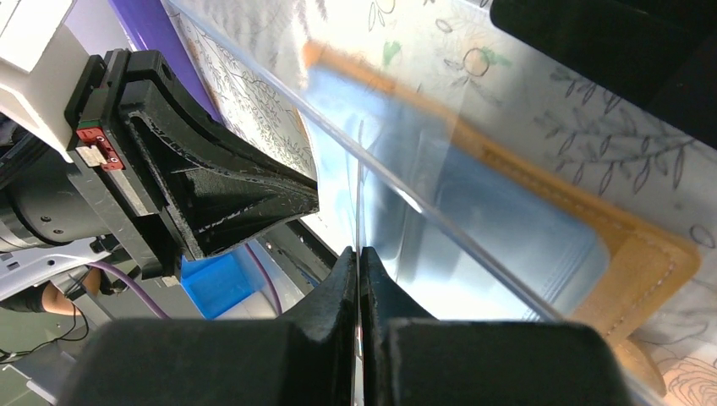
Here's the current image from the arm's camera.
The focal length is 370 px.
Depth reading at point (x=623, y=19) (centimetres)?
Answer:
7.3 centimeters.
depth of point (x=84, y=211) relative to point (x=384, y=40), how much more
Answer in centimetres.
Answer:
3.5 centimeters.
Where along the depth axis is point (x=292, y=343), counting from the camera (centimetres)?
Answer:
3.3 centimeters.
